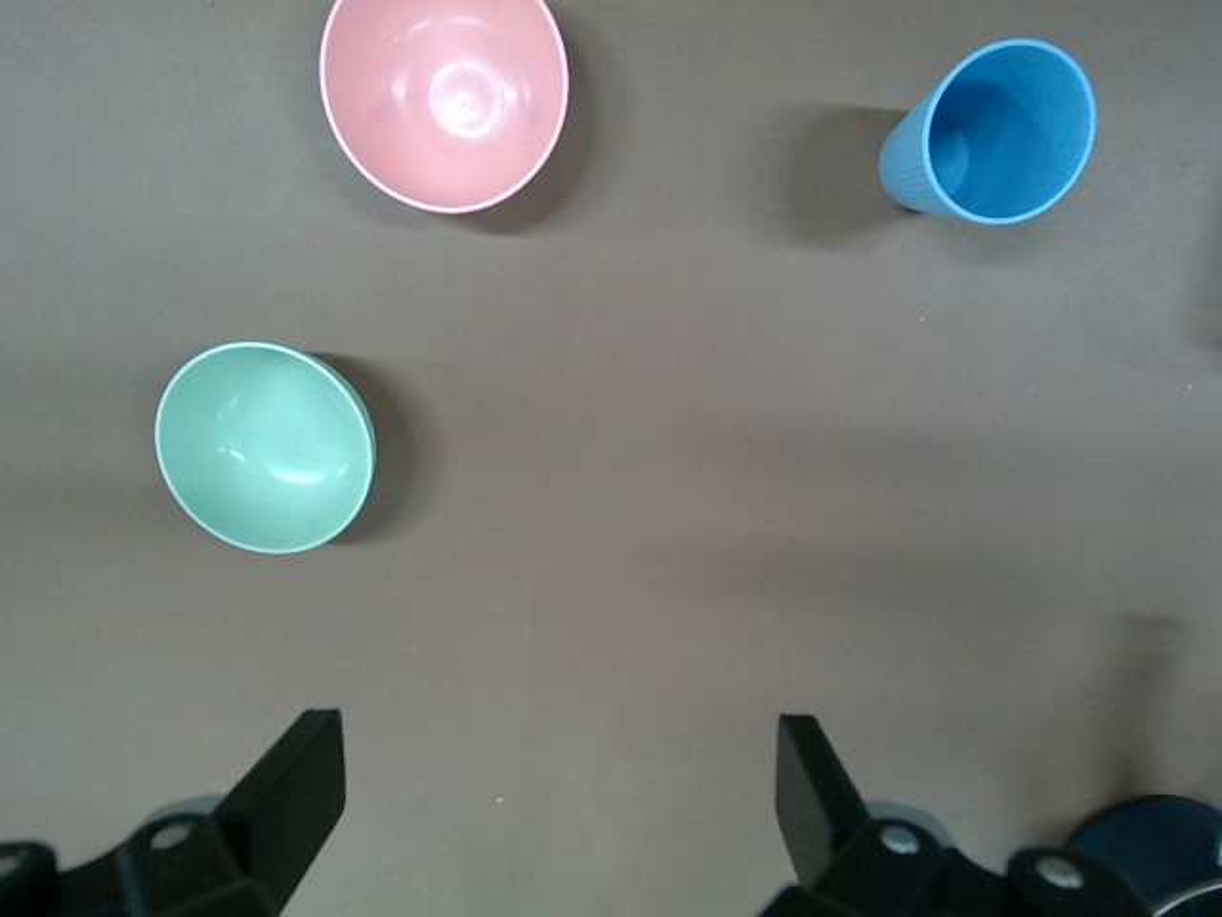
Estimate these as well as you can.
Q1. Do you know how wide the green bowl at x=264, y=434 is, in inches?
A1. ~5.2 inches

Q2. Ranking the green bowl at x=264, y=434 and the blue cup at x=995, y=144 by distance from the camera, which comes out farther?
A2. the green bowl

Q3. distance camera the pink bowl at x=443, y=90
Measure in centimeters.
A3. ~43.6 centimeters

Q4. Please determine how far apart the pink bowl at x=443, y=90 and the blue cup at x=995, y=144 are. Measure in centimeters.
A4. ~32.4 centimeters

